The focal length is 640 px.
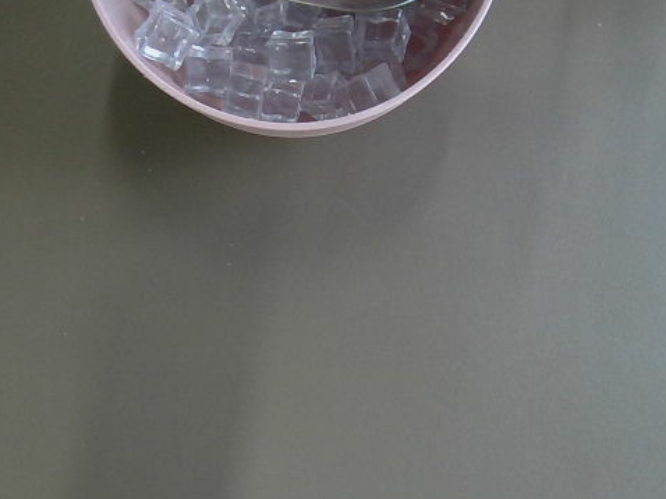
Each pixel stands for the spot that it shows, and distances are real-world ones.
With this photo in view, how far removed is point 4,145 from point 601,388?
379mm

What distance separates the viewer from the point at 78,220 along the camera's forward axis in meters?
0.379

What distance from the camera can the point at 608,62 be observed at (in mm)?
396

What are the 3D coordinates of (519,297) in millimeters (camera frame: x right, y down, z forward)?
(109, 28, 379)

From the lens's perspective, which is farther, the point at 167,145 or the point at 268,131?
the point at 167,145

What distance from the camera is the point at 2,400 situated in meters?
0.366

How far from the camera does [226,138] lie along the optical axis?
386mm

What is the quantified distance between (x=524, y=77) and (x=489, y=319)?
0.484ft

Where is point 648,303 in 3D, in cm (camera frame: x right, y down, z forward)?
(18.4, 3.1, 38.0)

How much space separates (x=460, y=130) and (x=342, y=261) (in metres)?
0.106

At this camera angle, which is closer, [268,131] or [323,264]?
[268,131]

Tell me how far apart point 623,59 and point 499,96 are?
0.259 feet

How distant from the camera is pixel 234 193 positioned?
38.3 cm

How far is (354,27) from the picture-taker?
32.8 centimetres

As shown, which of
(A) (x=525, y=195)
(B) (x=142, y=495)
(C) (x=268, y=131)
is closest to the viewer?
(C) (x=268, y=131)

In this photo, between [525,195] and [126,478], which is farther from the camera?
[525,195]

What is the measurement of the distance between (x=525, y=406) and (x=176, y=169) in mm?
247

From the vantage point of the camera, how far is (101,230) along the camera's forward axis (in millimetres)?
378

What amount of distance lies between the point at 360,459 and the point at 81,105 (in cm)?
26.7

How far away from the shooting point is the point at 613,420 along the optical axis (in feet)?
1.222

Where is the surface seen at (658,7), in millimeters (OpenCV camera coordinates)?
(198, -147, 401)

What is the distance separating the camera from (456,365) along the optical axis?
37.4cm

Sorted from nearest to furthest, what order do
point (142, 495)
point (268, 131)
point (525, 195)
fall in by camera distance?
point (268, 131), point (142, 495), point (525, 195)
